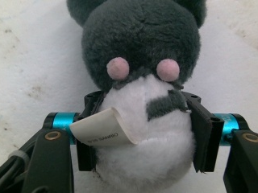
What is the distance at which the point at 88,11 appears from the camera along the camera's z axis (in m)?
0.085

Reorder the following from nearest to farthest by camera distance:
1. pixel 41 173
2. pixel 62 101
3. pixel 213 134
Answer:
1. pixel 41 173
2. pixel 213 134
3. pixel 62 101

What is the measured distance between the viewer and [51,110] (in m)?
0.123

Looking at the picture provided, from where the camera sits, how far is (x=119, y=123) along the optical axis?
6.4 cm

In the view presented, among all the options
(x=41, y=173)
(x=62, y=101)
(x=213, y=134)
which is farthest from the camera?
(x=62, y=101)

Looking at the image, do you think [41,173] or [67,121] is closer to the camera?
[41,173]

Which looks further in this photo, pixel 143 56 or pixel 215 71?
pixel 215 71

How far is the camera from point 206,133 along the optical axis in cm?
7.2

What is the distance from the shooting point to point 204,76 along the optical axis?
5.24 inches

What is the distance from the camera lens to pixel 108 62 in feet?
0.229

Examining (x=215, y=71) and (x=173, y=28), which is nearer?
(x=173, y=28)

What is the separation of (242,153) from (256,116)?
86 mm

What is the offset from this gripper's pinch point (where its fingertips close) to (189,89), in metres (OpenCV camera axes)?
(0.038, -0.013, 0.017)

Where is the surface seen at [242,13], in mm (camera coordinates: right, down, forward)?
(92, -67, 144)

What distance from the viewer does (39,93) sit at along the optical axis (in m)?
0.125

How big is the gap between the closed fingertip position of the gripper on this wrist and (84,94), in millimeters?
42

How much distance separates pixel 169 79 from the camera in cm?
6.9

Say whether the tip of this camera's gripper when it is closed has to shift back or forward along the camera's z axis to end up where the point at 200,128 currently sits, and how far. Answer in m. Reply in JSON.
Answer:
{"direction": "back", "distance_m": 0.039}

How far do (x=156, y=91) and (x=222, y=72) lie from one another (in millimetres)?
91

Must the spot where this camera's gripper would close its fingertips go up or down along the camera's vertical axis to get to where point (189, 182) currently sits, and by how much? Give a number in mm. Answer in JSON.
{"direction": "down", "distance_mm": 51}

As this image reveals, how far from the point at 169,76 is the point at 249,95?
0.098 metres

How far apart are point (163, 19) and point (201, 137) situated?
0.050 metres

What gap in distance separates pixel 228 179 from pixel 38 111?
4.70 inches

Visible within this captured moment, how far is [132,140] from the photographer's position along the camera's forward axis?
0.068m

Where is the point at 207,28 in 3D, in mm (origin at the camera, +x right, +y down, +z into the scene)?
(62, -54, 140)

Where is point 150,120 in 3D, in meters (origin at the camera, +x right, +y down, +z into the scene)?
(0.008, 0.009, 0.067)

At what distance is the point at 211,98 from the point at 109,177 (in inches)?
3.70
